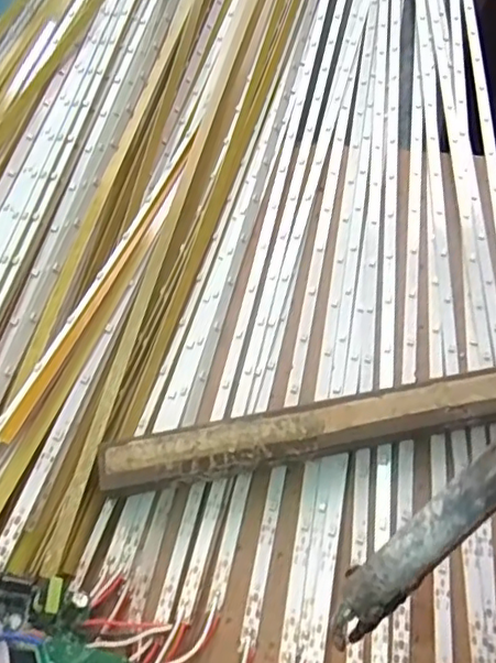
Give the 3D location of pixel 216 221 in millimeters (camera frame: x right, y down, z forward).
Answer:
(-17, -58, 322)

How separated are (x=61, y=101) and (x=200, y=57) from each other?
0.096m

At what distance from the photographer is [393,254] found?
31.1cm

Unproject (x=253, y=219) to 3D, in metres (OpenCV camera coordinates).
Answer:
(0.003, -0.059, 0.323)

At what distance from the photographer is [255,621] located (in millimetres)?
250

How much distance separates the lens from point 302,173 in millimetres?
337

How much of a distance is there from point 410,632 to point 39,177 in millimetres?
254

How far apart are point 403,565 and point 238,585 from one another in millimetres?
79

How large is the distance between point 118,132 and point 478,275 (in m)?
0.197

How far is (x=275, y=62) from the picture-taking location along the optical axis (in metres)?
0.360

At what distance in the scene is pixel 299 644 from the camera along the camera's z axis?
0.245 meters

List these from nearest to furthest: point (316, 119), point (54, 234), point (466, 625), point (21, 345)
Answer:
1. point (466, 625)
2. point (21, 345)
3. point (54, 234)
4. point (316, 119)

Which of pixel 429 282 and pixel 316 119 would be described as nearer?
pixel 429 282

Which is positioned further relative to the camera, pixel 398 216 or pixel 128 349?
pixel 398 216

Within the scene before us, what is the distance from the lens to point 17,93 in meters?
0.338

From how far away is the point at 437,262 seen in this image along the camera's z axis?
12.19 inches

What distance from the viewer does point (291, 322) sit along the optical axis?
0.301m

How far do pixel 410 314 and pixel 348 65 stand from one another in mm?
167

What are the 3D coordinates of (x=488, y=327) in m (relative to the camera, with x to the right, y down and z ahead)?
(0.112, -0.002, 0.294)

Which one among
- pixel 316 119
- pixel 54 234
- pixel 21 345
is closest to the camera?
pixel 21 345

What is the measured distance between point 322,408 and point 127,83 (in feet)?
0.687

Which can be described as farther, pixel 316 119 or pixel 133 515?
pixel 316 119

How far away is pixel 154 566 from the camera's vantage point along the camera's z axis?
259mm
